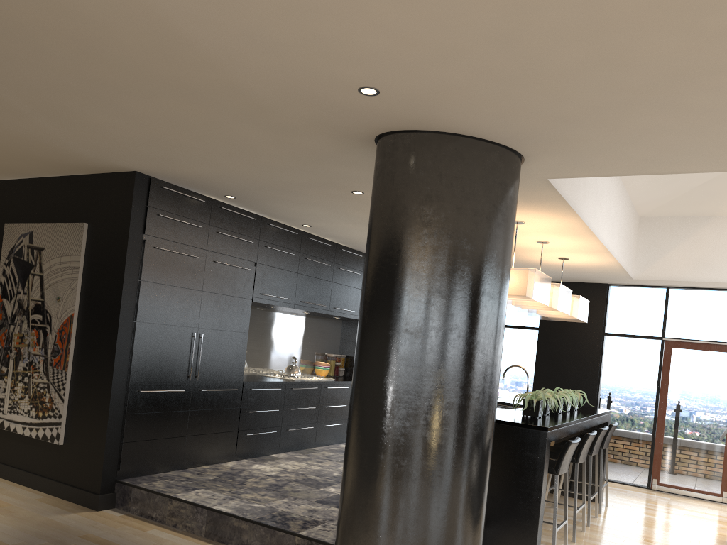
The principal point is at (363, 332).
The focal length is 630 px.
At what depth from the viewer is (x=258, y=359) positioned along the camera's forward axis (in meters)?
7.60

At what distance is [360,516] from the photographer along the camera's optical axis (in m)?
3.44

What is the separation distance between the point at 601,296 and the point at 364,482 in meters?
6.45

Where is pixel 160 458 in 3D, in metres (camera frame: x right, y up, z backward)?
(-1.77, -1.10, -5.48)

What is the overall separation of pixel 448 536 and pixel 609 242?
4.06 metres

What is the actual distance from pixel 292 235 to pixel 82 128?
9.87 ft

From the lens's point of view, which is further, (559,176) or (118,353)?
(118,353)

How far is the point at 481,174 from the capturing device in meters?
3.47

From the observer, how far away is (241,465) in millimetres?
6159

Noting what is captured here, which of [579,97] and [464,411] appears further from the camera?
[464,411]

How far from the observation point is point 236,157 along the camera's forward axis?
4345 millimetres

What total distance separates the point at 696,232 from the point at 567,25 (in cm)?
656

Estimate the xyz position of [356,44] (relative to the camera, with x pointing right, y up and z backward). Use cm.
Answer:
(-3, 116, -252)

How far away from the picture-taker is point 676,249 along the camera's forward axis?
7.90 meters

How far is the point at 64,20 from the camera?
8.46 feet

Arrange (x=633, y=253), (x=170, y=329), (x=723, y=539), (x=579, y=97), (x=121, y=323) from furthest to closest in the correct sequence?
(x=633, y=253) > (x=723, y=539) > (x=170, y=329) > (x=121, y=323) > (x=579, y=97)

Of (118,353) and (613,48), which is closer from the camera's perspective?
(613,48)

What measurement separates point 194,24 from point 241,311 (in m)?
3.92

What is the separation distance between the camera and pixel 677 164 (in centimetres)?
354

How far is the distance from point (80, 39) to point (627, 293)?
25.5ft

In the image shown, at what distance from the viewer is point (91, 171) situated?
5.23 meters

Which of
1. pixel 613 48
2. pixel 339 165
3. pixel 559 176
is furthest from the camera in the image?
pixel 339 165

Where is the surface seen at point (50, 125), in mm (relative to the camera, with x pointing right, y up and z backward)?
(-2035, 1341, -4068)
